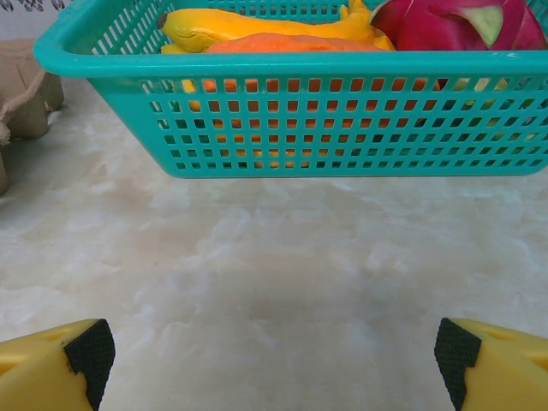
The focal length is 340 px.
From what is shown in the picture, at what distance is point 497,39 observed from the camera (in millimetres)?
233

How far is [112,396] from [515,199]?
0.904 feet

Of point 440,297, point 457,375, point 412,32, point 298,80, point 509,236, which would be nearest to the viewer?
point 457,375

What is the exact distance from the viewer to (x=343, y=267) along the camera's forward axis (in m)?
0.200

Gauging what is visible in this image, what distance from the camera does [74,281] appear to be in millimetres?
195

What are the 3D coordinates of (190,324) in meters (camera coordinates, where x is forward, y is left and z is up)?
(0.178, 0.044, -0.061)

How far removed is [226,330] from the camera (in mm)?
176

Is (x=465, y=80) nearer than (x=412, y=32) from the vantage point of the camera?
Yes

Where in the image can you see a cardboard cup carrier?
[21, 94]

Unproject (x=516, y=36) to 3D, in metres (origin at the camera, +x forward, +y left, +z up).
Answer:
(0.244, -0.178, 0.127)

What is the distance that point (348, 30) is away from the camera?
0.897ft

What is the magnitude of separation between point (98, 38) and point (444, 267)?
24.5cm

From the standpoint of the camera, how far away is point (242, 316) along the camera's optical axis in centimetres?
18.1

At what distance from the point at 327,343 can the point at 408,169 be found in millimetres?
138

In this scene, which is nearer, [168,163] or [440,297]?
[440,297]

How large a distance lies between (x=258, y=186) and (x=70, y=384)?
18.2 centimetres

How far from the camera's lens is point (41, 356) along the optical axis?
7.0 centimetres

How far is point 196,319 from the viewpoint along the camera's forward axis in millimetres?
180
